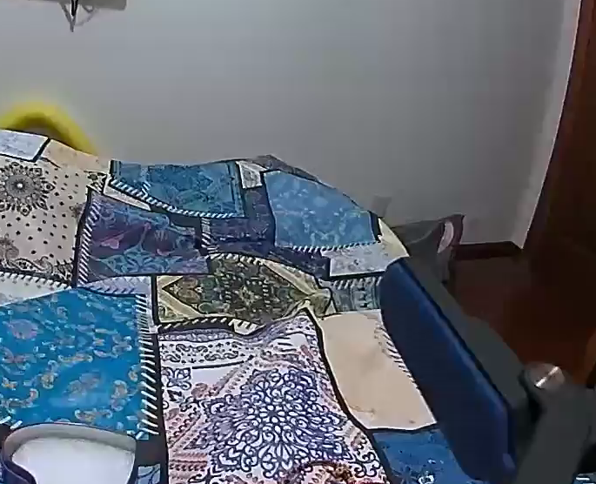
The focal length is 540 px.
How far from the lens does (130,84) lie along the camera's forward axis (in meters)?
1.525

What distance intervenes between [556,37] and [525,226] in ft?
2.817

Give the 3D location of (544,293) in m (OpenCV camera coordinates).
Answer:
(1.091, 0.279, 2.185)

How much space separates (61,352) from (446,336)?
0.452m

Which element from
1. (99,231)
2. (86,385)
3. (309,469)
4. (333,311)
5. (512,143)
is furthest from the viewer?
(512,143)

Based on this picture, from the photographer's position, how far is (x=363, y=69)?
178.4 cm

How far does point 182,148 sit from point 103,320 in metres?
1.204

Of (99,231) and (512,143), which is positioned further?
(512,143)

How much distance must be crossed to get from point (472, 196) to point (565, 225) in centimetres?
45.4

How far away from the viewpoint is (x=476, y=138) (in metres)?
2.115

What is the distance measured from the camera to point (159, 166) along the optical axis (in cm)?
104.8

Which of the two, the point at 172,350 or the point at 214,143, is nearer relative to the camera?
the point at 172,350

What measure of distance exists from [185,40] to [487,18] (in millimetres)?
1197

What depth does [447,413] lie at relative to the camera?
0.324 feet

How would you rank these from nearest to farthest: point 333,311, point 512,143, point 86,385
point 86,385 < point 333,311 < point 512,143

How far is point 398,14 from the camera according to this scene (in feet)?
5.713

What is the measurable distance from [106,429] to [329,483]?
188 millimetres

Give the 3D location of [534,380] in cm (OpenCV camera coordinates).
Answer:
(4.2, 2.6, 8.6)

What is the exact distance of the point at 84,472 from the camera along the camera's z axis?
1.127 feet

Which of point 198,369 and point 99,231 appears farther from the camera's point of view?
point 99,231

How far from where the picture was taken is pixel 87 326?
53.0 cm

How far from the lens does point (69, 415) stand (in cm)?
41.6

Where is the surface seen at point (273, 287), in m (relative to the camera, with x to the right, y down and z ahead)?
(-0.031, 0.062, 0.728)
